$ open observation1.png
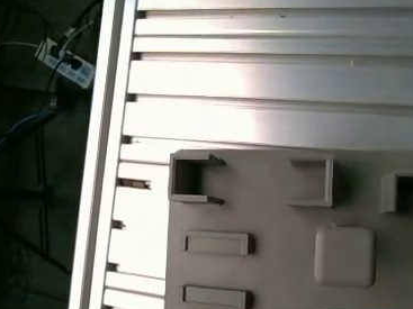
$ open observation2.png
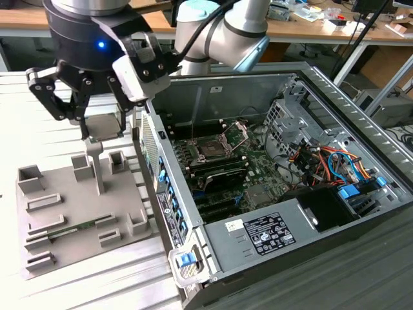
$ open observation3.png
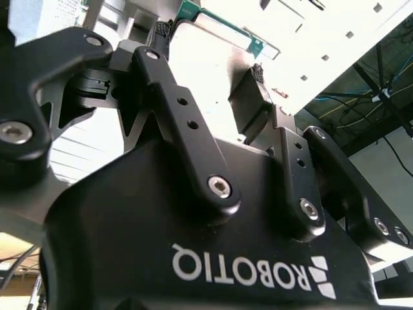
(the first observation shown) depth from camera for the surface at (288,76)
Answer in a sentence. The depth is 14.7 inches.
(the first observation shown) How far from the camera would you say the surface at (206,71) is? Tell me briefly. 15.7 inches, roughly.
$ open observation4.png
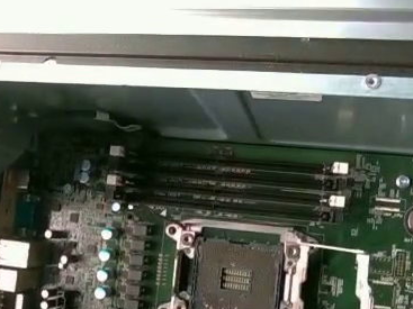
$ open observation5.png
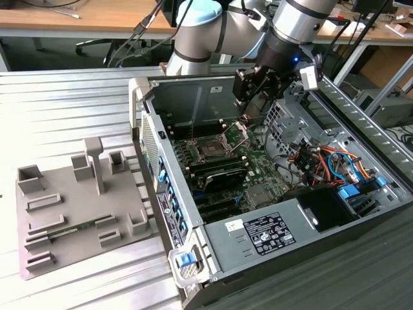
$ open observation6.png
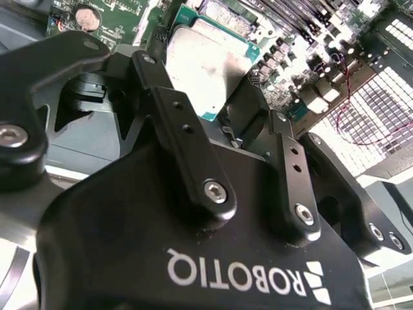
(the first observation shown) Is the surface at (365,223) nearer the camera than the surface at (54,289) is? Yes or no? Yes
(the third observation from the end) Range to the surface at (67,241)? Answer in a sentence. It's roughly 11.8 inches from the lens.
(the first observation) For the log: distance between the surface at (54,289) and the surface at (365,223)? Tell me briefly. 45.5 inches or so.
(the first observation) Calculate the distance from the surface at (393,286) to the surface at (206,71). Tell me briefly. Best guess: 9.1 inches.
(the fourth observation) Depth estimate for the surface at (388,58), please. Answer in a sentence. The depth is 6.2 inches.
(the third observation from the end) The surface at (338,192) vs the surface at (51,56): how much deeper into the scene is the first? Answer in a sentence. Depth difference is 3.4 inches.
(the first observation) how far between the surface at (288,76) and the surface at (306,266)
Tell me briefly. Best guess: 6.1 inches.
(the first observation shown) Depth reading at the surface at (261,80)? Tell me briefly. 15.0 inches or so.
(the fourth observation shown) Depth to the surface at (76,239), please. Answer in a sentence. It's 11.8 inches away.
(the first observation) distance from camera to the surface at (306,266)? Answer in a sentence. That's 13.3 inches.
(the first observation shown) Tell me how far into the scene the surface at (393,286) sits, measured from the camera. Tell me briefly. Maybe 12.3 inches.
